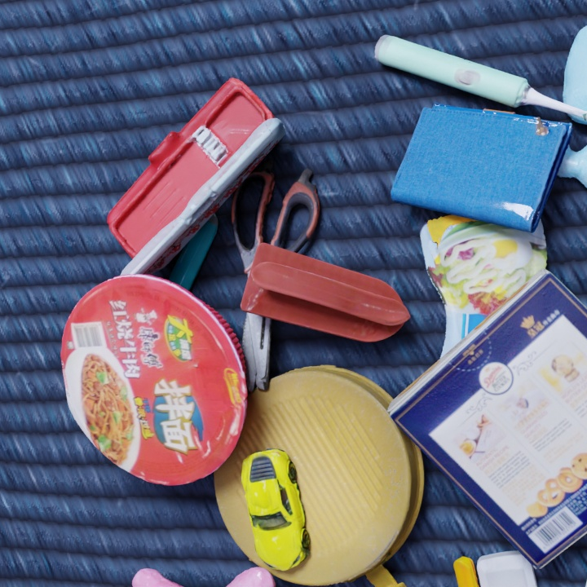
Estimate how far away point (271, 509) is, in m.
0.640
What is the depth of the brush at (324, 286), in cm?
66.2
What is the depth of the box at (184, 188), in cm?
70.9
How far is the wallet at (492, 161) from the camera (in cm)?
64.9
